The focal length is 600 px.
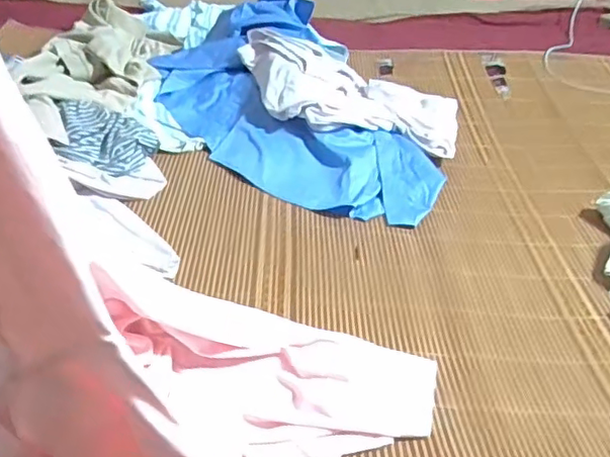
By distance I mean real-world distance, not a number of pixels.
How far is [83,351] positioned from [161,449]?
7.7 cm

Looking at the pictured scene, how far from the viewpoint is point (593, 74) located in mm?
1274

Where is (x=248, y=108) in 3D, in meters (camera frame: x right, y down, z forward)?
(-0.096, -0.202, 1.005)

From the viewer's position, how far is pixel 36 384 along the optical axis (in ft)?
1.287

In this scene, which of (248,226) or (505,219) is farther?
(505,219)

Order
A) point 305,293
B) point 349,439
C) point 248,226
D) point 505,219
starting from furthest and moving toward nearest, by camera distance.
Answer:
point 505,219 → point 248,226 → point 305,293 → point 349,439

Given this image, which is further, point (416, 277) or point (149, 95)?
point (149, 95)

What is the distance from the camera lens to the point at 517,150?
3.424 feet

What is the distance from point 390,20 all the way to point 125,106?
0.867 metres

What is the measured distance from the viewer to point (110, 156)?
0.844 metres

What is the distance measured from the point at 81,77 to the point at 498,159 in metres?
0.734

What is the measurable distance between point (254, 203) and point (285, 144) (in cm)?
15.5

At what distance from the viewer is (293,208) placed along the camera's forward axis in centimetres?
82.1

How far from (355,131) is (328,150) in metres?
0.062

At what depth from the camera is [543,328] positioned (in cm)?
68.8

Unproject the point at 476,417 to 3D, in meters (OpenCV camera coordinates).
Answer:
(0.161, 0.177, 0.569)

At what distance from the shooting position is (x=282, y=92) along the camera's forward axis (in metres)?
0.961

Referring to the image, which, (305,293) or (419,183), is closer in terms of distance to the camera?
(305,293)

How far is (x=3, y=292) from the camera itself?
357 millimetres

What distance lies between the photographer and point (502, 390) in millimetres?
605

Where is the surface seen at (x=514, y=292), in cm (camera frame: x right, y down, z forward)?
(25.2, 7.7, 73.3)

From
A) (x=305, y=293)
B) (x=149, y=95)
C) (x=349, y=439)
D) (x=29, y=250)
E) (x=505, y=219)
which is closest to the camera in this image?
(x=29, y=250)

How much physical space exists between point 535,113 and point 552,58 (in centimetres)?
23.3
